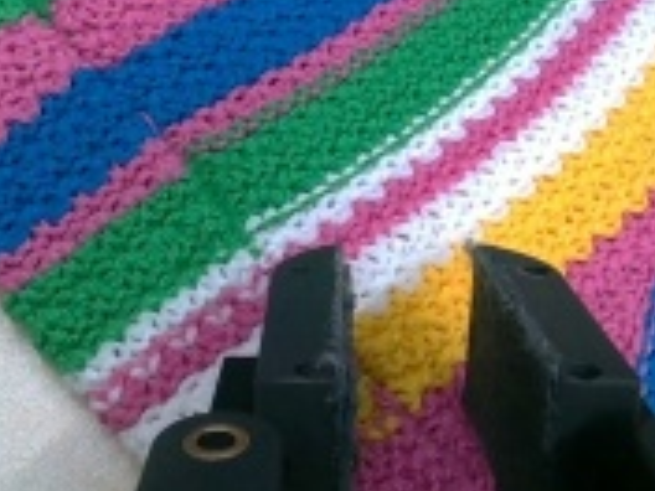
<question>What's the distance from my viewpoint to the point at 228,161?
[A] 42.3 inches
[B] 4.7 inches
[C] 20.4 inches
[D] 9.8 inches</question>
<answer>B</answer>
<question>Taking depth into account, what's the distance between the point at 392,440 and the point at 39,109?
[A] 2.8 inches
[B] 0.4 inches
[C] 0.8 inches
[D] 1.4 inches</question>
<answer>A</answer>
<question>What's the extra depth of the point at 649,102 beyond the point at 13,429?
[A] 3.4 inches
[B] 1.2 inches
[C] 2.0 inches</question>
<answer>B</answer>
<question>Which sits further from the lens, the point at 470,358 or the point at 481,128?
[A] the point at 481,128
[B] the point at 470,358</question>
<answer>A</answer>
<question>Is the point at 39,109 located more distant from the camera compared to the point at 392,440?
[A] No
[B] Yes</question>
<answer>B</answer>
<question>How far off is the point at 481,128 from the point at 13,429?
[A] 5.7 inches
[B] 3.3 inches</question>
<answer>B</answer>
